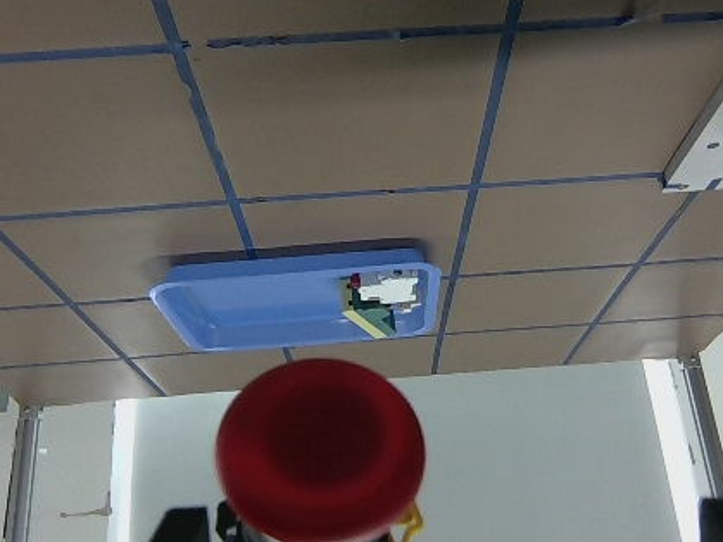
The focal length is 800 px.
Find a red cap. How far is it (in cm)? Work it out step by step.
Pixel: (320, 439)
Opposite edges: (216, 453), (423, 453)
Apparent span = 423 - 216 = 207 px
Actual span ~ 4.1 cm
Depth = focal length * actual span / apparent span = 800 * 4.1 / 207 = 15.8 cm
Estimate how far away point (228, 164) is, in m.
0.720
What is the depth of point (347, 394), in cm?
16.2
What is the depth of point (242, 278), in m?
0.906
